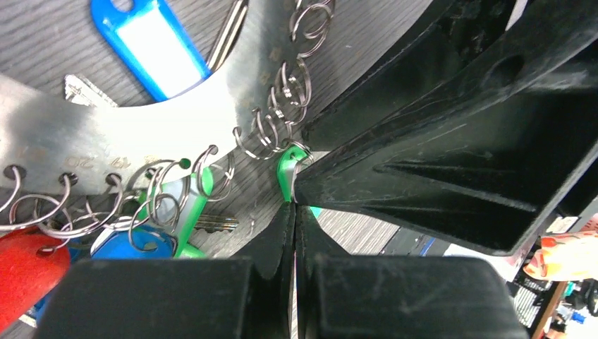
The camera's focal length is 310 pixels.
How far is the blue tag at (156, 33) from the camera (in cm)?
9.6
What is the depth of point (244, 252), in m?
0.087
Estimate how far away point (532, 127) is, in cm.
8.5
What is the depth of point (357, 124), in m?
0.137
